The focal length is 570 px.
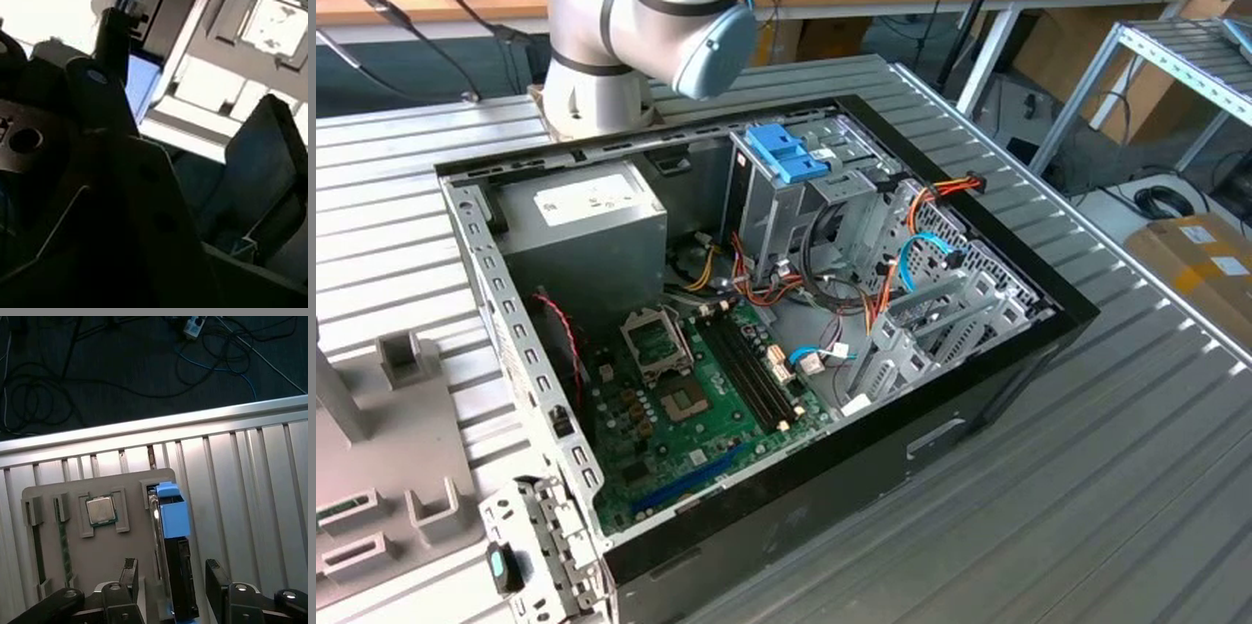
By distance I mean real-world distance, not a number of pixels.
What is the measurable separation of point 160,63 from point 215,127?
0.205 meters

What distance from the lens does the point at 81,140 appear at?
9.9 cm

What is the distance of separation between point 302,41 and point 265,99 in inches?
7.68

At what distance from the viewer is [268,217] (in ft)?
0.423

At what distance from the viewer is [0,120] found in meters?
0.099

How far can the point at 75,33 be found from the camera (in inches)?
14.03

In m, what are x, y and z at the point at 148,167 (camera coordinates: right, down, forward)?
(-0.001, 0.002, 0.090)

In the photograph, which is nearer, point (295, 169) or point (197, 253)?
point (197, 253)

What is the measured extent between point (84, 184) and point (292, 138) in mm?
64

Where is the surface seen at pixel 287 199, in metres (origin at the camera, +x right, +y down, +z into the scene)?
(0.029, 0.010, 0.127)

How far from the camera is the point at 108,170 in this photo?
8.9cm

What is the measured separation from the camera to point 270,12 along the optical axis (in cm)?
31.9

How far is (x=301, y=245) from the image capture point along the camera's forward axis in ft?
0.368

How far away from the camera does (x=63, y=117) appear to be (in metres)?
0.105

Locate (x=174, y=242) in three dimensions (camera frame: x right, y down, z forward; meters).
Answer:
(0.003, 0.012, 0.079)

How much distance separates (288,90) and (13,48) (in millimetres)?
277

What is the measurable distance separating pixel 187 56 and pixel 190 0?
0.181m

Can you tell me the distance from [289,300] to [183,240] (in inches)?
0.86

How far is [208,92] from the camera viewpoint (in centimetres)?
37.5
